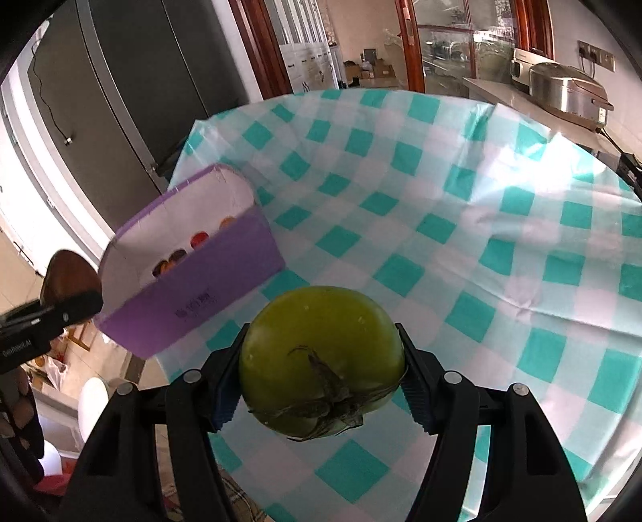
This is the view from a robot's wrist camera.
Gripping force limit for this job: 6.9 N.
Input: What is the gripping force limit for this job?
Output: 6.9 N
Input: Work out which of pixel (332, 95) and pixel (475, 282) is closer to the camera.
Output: pixel (475, 282)
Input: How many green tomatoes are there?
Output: Just one.
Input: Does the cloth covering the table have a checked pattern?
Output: Yes, it does.
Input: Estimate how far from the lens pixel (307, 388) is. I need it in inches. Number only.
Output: 2.9
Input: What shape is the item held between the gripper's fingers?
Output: It is round and slightly flattened.
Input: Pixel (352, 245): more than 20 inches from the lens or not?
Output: no
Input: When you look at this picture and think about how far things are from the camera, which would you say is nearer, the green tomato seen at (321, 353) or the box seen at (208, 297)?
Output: green tomato
